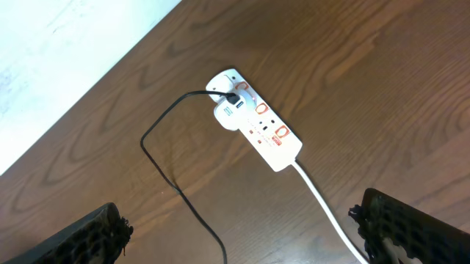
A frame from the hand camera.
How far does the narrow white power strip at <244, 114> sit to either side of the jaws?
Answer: right 0.016 meters
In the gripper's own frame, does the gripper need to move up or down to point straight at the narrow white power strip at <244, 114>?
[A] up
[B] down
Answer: [B]
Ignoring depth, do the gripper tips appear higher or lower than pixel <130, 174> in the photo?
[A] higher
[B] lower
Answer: [B]
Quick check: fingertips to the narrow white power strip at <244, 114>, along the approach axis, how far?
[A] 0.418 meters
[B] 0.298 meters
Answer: [B]
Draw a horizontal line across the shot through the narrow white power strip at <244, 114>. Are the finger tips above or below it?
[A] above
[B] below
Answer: [B]
